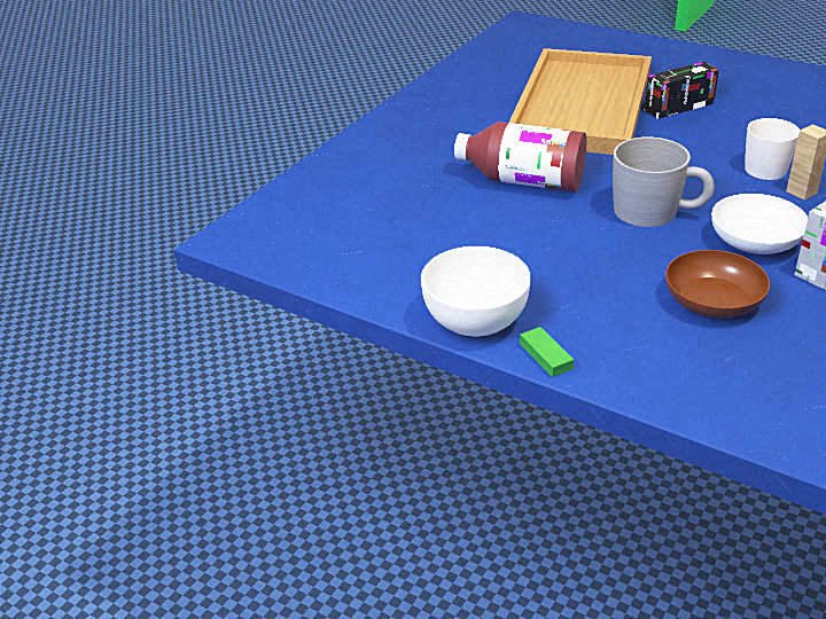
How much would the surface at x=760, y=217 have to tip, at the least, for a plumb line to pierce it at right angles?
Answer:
39°
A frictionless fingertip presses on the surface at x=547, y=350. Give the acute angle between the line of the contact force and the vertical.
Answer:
1°
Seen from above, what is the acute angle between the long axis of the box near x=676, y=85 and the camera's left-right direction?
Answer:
25°
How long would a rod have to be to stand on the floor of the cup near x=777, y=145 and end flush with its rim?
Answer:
1.9 inches
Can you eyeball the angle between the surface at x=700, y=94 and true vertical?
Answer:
0°
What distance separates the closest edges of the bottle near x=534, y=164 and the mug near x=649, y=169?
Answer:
1.6 inches
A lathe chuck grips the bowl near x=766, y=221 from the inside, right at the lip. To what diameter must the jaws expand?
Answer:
3.6 inches
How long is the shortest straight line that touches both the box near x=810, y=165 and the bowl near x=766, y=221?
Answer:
2.3 inches
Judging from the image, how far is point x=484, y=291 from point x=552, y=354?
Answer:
4.5 inches
